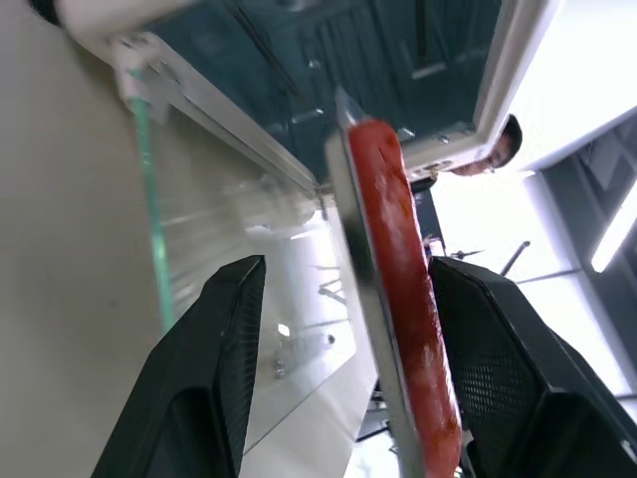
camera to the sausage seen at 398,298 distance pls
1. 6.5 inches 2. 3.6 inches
2.
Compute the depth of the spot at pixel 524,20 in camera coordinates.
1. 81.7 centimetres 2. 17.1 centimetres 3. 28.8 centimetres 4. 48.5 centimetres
2.
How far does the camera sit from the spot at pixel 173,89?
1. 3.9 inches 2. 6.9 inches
2.
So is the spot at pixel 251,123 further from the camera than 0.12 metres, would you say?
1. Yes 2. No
1.
